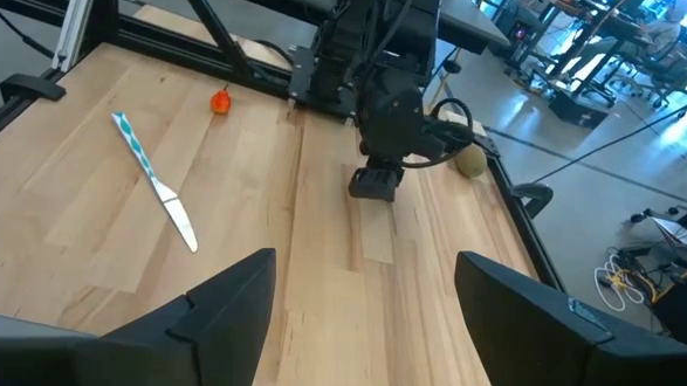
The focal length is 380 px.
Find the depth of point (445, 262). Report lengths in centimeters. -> It's 52.4 centimeters away.
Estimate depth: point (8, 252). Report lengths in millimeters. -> Somewhere near 324 millimeters.
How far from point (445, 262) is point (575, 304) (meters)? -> Best guess: 0.469 meters.
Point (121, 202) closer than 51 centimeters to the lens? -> yes
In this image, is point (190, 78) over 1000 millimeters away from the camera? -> no
